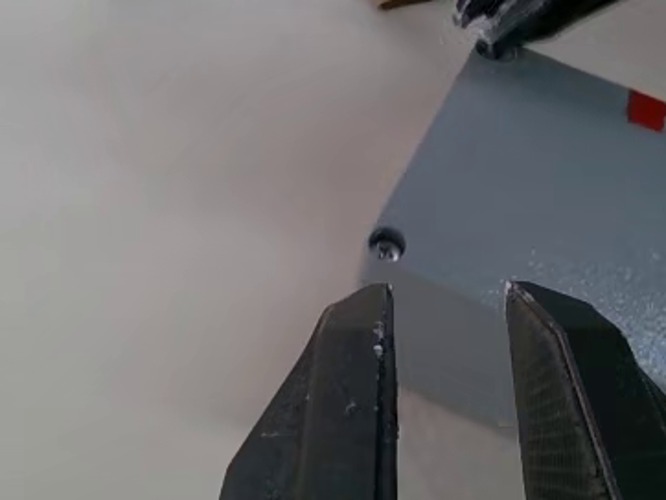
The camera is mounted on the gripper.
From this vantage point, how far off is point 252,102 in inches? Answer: Around 9.1 inches.
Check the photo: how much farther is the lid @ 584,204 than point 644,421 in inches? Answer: Around 3.3 inches.
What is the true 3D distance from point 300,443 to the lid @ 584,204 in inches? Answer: Around 4.0 inches.
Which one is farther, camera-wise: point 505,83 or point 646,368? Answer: Point 505,83.
